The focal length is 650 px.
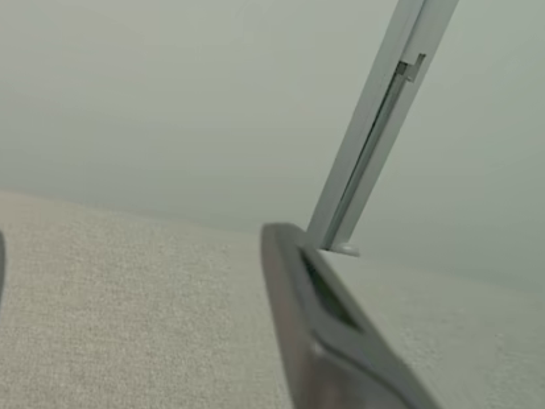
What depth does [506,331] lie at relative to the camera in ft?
1.704

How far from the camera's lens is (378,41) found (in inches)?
31.26

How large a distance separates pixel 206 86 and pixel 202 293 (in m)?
0.401

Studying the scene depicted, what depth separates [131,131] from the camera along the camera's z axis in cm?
77.1

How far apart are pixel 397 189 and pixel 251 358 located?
1.857 feet

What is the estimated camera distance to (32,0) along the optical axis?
681 mm

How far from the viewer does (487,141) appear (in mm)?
892

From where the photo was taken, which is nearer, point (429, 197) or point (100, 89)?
point (100, 89)

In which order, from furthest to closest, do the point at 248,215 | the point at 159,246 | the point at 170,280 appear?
the point at 248,215 > the point at 159,246 > the point at 170,280

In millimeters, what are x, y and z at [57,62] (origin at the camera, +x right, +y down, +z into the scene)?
(-244, -164, 715)

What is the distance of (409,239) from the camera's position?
93.9cm

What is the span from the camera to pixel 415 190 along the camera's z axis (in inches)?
35.69

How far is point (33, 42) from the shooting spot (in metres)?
0.700

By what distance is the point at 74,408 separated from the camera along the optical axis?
29.0cm

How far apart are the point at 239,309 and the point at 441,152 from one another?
21.35 inches

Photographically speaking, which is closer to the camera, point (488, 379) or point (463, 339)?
point (488, 379)

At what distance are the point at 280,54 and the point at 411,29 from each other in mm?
156

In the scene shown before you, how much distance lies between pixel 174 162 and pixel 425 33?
33.4 cm

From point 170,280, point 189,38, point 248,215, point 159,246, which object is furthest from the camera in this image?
point 248,215

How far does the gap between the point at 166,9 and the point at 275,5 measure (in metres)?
0.123

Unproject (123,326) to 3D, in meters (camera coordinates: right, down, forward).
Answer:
(-0.083, 0.069, 0.359)

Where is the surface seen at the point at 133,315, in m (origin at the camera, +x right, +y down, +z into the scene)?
(-0.079, 0.065, 0.372)
